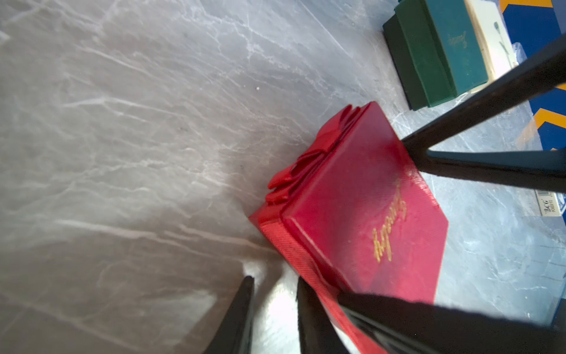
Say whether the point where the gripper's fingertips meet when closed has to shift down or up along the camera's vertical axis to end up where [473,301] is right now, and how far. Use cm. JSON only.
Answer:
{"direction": "down", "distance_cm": 6.6}

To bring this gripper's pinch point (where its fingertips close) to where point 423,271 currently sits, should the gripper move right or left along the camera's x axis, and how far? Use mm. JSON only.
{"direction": "right", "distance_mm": 71}

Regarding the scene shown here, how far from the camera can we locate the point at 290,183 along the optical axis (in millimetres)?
78

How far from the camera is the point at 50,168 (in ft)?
0.24

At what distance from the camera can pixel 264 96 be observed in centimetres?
11.9

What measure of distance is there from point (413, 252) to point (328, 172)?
6.0cm

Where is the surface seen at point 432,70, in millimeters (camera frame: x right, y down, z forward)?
(129, -79, 164)

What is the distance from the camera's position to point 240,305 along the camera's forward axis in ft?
0.24

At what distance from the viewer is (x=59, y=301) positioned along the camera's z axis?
0.07 meters

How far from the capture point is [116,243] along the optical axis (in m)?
0.08

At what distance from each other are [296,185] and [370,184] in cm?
3.8

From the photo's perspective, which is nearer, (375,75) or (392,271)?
(392,271)

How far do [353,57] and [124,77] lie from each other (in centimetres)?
15.7

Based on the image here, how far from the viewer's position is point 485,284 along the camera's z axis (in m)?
0.21

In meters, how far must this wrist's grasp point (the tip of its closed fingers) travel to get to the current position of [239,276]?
0.02

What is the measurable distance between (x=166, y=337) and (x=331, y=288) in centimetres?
7.0

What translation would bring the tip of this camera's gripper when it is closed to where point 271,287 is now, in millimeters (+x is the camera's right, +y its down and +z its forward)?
(-3, 6, 9)

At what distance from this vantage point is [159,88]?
0.09m

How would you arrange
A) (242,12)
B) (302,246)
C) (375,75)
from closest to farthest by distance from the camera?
(302,246) → (242,12) → (375,75)

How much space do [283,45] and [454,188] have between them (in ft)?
0.71

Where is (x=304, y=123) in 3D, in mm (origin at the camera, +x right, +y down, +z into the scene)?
(18, -31, 129)

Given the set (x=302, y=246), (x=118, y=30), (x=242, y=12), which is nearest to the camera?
(x=302, y=246)

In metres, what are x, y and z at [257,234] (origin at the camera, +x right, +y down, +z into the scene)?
(-0.011, 0.030, 0.105)

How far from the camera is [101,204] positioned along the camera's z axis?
0.08 m

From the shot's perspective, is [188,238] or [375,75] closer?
[188,238]

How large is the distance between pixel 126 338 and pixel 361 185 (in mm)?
110

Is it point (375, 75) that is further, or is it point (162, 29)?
point (375, 75)
